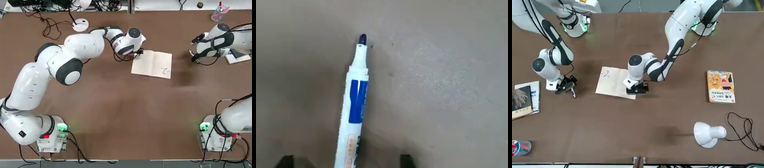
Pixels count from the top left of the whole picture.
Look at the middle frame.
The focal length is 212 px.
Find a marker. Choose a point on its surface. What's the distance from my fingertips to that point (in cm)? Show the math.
Where the fingertips would meet: at (349, 159), depth ≈ 15.6 cm
Marker: at (351, 133), depth ≈ 13.9 cm
Ahead = object depth - fingertip depth = 13.9 - 15.6 = -1.7 cm
Right of the fingertips ≈ 0.3 cm
Down from the fingertips ≈ -2.3 cm
Straight-line distance = √(ahead² + right² + down²) = √((-1.7)² + 0.3² + (-2.3)²) = 2.9 cm
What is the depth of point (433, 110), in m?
0.147
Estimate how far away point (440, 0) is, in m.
0.141
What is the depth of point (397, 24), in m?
0.143
